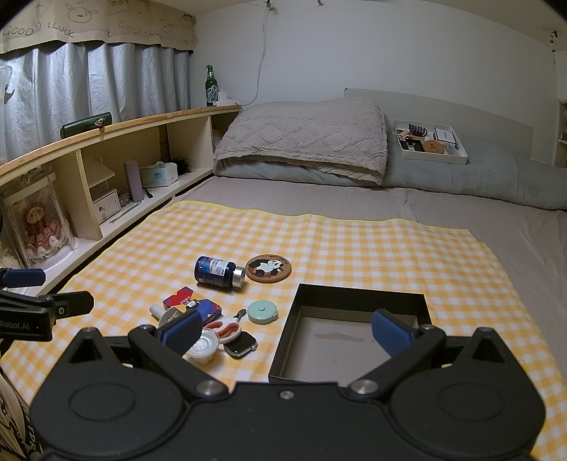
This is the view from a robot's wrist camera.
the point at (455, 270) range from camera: 52 cm
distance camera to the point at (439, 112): 106 cm
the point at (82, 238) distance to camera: 58 cm
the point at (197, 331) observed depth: 12 cm
